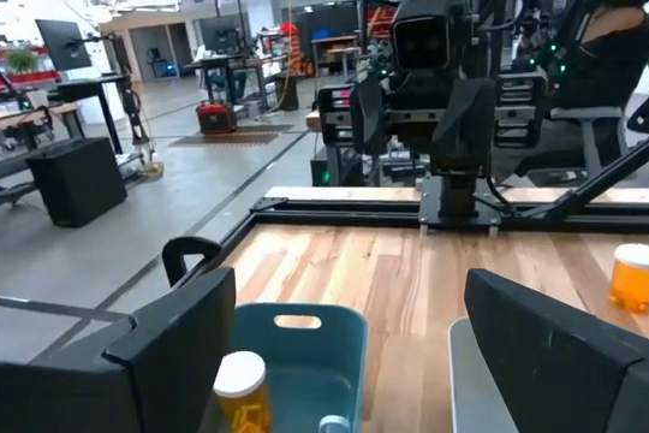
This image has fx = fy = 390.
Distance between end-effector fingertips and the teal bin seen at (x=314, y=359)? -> approximately 314mm
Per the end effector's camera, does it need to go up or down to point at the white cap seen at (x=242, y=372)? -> down
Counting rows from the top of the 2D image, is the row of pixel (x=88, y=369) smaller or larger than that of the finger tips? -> larger
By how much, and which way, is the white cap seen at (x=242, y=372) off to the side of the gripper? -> left by 77mm
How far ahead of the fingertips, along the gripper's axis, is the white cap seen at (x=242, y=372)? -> approximately 158mm
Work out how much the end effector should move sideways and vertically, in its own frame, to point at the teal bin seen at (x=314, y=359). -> left by 20mm / down by 214mm
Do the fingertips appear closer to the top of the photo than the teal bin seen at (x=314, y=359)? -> yes
